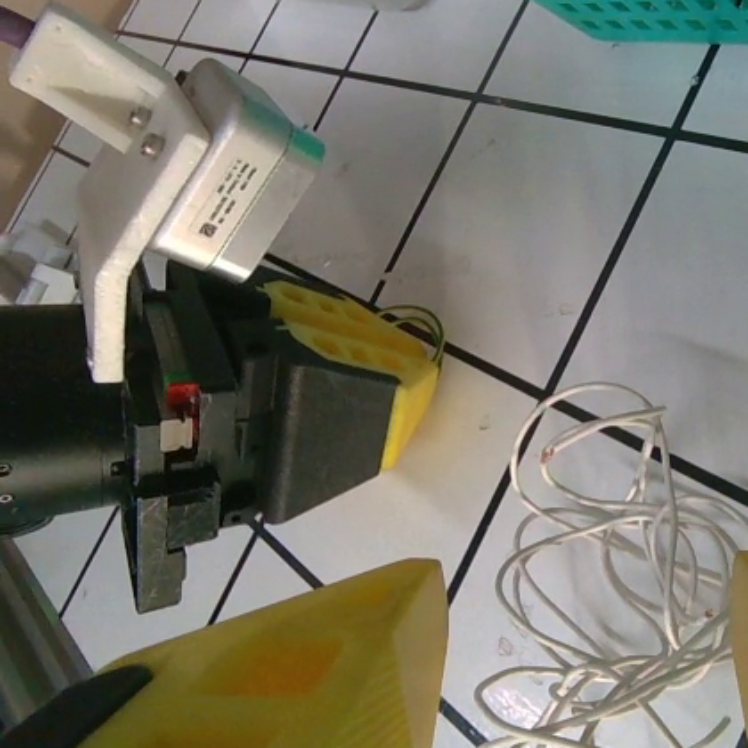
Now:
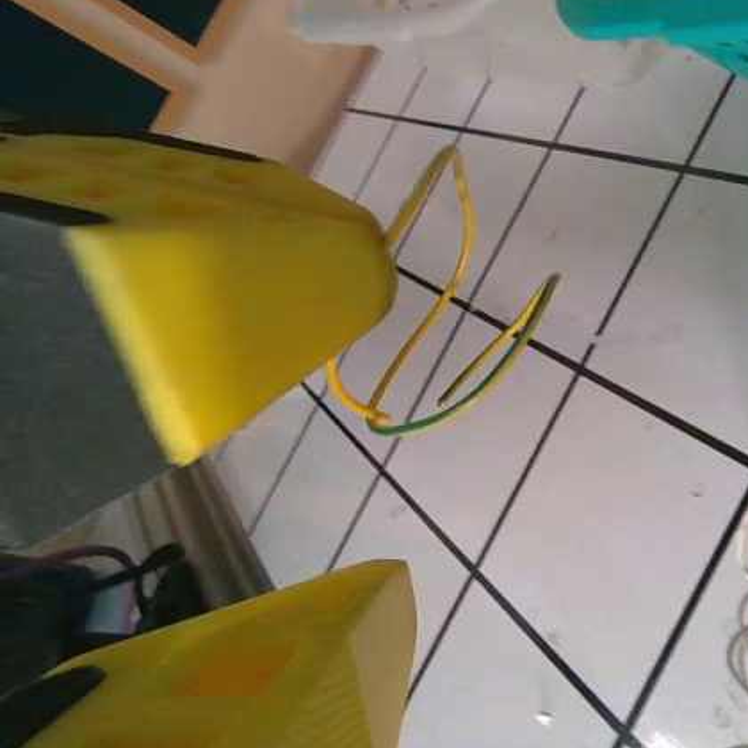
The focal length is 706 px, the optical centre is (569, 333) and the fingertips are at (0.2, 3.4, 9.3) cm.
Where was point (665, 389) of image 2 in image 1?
[452, 322]
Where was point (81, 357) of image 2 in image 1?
out of view
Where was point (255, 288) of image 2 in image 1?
out of view
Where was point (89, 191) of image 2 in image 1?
out of view
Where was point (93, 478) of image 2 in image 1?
out of view
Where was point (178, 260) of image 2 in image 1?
out of view
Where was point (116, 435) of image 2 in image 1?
out of view
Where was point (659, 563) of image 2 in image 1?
[445, 501]
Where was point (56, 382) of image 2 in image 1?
out of view
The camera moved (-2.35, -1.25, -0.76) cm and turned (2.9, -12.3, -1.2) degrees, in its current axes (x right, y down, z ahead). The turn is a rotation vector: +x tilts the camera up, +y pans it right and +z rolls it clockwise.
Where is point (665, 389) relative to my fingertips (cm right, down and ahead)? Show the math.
In image 1: (452, 322)
Lens distortion: small
Without the rotation = (452, 322) rotated by (-2.9, 12.3, 1.2) degrees = (605, 357)
Parallax in x = 605 − 665 = -60 px
Pixels from centre = 605 − 569 = 36 px
Depth = (focal length × move right − pixels from centre × move ahead) ÷ parallax = (706 × (-2.35) − 36 × (-0.76)) ÷ (-60) = (-1659.1 − (-27.36)) ÷ (-60) = -1631.74 ÷ (-60) = 27.2 cm
Right of the camera = (x − centre x) × depth ÷ focal length = (665 − 569) × 27.2 ÷ 706 = 3.7 cm
Down from the camera = (y − centre y) × depth ÷ focal length = (389 − 333) × 27.2 ÷ 706 = 2.2 cm
Offset = (right, down, depth) − fingertips = (3.7, 2.2, 27.2) − (0.2, 3.4, 9.3) = (3.5, -1.2, 17.9) cm
Between the fingers? no
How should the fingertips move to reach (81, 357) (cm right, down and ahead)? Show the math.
In image 1: out of view, so can't triangulate
Depth ≈ 9.1 cm
Right of the camera = (x − centre x) × depth ÷ focal length = (81 − 569) × 9.1 ÷ 706 = -6.3 cm
Down from the camera = (y − centre y) × depth ÷ focal length = (357 − 333) × 9.1 ÷ 706 = 0.3 cm
Offset = (right, down, depth) − fingertips = (-6.3, 0.3, 9.1) − (0.2, 3.4, 9.3) = (-6.5, -3.1, -0.2) cm
Between the fingers? no
